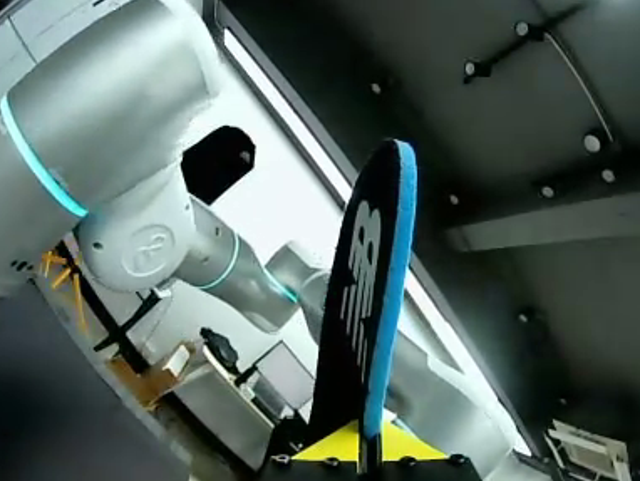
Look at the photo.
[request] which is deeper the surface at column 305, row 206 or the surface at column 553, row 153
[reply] the surface at column 305, row 206
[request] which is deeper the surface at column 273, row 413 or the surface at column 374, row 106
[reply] the surface at column 374, row 106
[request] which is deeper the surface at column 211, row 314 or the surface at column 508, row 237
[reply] the surface at column 211, row 314
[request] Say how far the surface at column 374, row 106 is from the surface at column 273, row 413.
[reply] Looks like 2.90 meters.
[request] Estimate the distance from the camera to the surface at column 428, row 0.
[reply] 2.17 meters or so.
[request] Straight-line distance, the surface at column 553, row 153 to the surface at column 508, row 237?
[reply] Estimated: 0.76 meters.
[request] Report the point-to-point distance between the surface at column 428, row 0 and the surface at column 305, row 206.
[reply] ~2.14 meters
